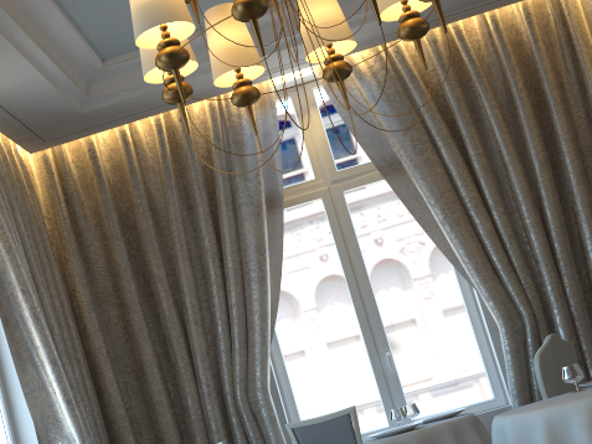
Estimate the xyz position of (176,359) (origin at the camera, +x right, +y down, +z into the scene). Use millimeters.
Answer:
(-1030, 1188, 9456)

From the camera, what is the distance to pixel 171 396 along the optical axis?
9.66 meters

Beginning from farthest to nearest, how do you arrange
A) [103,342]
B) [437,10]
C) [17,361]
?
1. [103,342]
2. [17,361]
3. [437,10]

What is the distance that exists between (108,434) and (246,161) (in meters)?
2.67

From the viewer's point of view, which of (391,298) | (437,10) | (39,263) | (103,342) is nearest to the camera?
(437,10)

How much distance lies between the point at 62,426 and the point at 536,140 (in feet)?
15.1

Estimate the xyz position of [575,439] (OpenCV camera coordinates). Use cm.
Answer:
(147, 115, 599)

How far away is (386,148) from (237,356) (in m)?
2.27

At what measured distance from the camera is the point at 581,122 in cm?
982

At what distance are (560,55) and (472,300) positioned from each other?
7.46ft

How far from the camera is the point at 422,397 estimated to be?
52.8ft

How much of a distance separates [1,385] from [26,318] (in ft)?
2.18

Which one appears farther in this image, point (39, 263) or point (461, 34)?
point (461, 34)

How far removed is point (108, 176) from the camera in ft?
32.9

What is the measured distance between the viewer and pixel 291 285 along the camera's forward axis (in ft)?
54.0

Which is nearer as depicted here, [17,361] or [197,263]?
[17,361]

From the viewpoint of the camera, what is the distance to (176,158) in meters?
9.97

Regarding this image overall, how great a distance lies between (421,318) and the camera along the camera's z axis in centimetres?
1628

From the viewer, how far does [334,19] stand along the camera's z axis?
17.5 ft

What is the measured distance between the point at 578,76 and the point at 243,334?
3.66 m

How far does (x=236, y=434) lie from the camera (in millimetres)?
9312

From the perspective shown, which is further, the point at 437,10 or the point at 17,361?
the point at 17,361

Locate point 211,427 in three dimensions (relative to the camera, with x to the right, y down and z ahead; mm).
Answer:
(-715, 1743, 9280)
